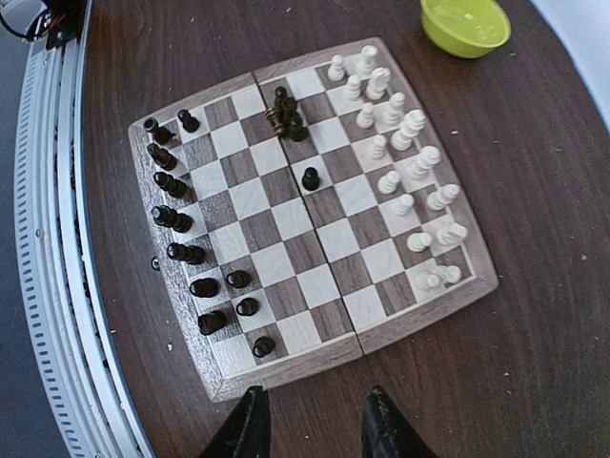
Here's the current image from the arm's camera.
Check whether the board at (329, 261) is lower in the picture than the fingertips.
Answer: no
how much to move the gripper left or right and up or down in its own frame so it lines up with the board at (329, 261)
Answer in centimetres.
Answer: right: 1.4 cm, down: 4.8 cm
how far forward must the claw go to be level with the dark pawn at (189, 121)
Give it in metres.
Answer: 0.229 m
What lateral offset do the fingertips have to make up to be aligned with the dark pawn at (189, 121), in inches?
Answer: left: 4.5 in
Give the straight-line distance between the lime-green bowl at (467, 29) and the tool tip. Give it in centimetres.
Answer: 43.5 cm
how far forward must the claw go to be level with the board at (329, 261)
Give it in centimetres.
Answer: 17.2 cm
